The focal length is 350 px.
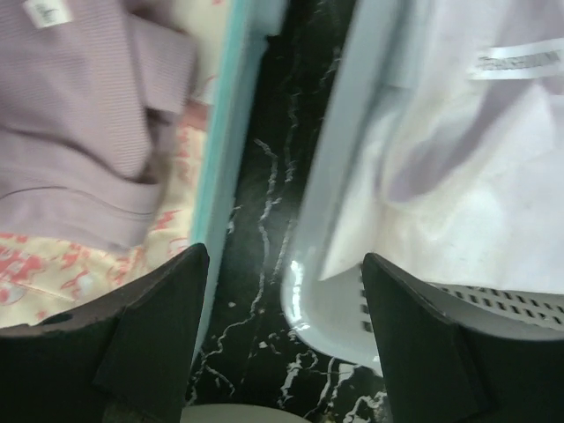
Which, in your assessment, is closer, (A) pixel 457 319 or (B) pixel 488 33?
(A) pixel 457 319

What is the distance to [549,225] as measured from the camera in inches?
8.83

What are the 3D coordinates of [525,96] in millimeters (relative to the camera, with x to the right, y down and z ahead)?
(130, -64, 185)

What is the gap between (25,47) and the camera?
0.193 meters

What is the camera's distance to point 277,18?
0.520 feet

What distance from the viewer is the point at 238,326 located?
0.315 m

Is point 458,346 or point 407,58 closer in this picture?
point 458,346

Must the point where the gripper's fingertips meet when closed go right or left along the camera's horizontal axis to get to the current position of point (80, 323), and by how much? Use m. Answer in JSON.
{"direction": "left", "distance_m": 0.041}

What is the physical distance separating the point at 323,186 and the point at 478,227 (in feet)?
0.421

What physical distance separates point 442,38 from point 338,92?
5.1 cm

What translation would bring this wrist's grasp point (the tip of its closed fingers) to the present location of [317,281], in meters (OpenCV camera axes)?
(0.020, 0.018, 0.046)

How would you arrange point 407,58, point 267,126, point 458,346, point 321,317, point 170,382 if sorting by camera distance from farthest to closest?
point 267,126
point 321,317
point 407,58
point 170,382
point 458,346

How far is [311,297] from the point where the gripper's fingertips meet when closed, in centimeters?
4.8

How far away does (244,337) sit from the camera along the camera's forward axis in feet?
1.041

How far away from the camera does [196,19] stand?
0.194 m

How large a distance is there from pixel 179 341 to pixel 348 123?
0.114 meters

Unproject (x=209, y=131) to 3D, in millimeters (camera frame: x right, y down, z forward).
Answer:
(-33, -36, 148)

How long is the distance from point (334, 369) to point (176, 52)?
0.941 feet

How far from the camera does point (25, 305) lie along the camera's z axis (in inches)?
9.47

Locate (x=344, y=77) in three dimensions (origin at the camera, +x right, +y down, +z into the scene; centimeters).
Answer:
(2.6, -6.1, 15.1)

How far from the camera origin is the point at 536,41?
0.163 m

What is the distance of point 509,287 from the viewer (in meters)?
0.235

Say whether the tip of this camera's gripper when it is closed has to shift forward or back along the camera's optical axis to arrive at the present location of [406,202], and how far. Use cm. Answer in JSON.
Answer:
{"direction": "forward", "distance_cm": 3.6}

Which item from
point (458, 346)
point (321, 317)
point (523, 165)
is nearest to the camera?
point (458, 346)

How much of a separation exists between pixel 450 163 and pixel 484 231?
6.5cm

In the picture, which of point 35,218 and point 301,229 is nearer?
point 301,229

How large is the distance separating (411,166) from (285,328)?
188 mm
